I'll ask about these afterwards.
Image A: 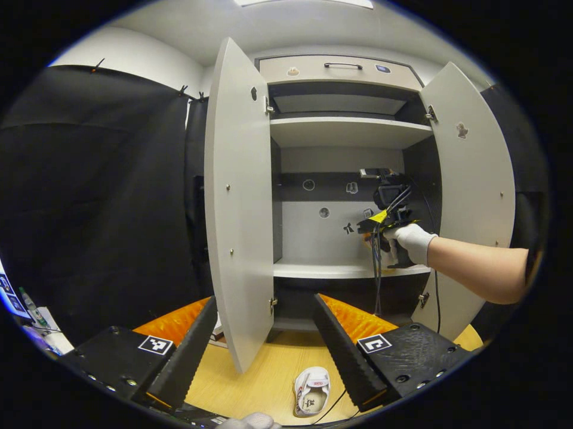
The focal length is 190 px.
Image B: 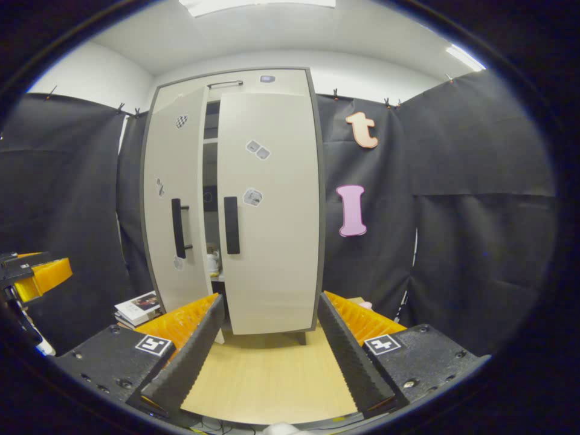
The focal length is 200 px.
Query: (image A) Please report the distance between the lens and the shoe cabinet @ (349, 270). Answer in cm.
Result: 47.4 cm
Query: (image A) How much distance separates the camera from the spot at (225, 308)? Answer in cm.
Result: 22.5 cm
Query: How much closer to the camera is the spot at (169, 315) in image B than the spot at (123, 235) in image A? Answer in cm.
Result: 51.7 cm
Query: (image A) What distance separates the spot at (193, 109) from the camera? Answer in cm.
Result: 92.2 cm
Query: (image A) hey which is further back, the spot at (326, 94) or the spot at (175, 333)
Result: The spot at (326, 94)
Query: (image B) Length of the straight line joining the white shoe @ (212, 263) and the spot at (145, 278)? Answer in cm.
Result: 88.7 cm
